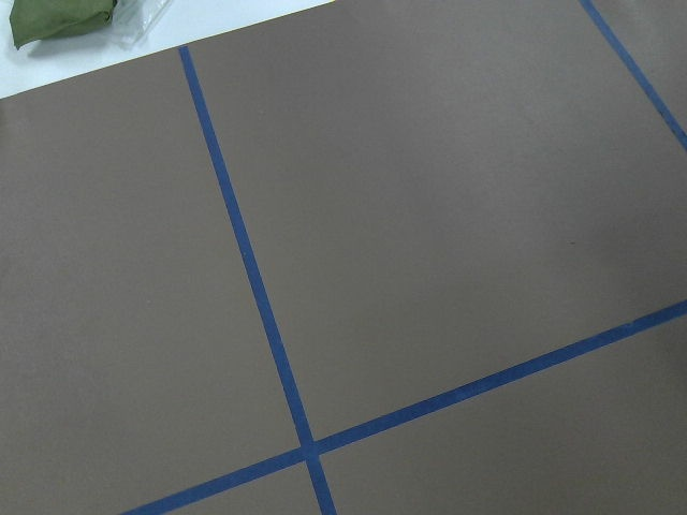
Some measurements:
depth from camera for the spot at pixel (123, 297)
Answer: 15.9 inches
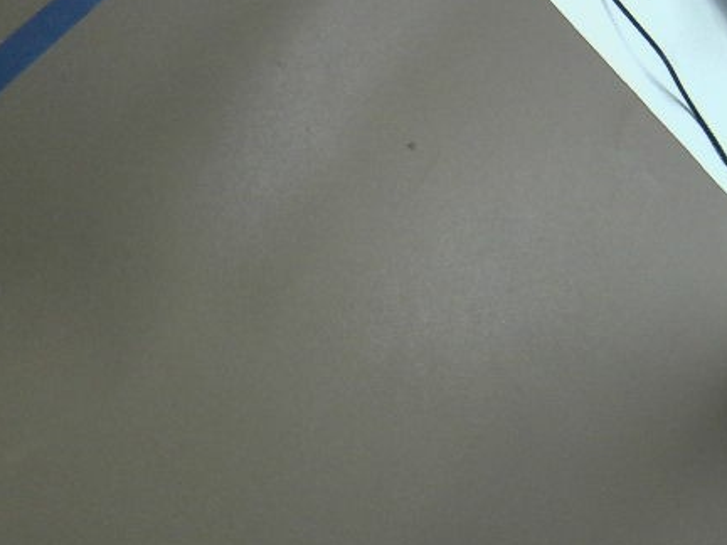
depth from camera for the spot at pixel (73, 473)
Answer: 8.9 inches
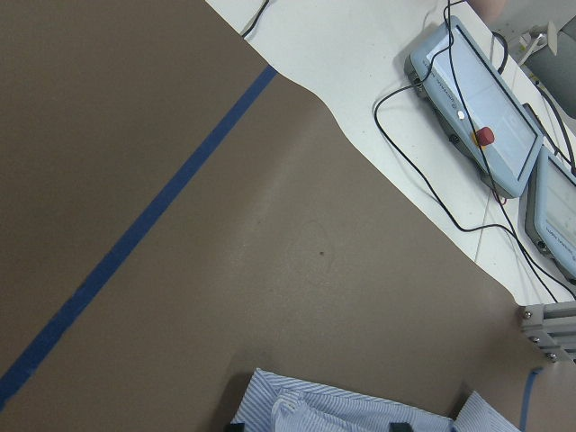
depth from camera for the spot at pixel (24, 144)
Answer: 9.3 inches
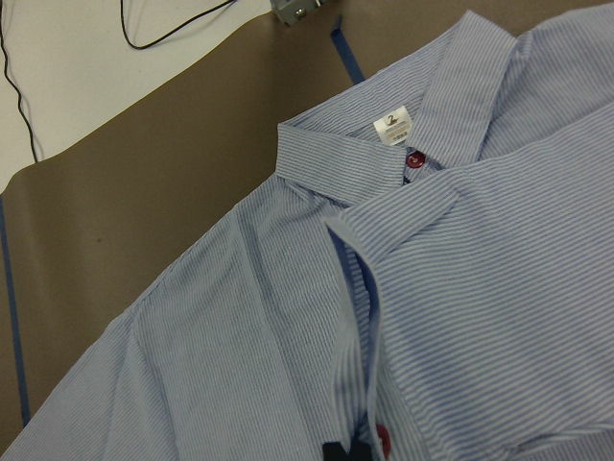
depth from camera for the spot at pixel (100, 418)
Answer: 14.6 inches
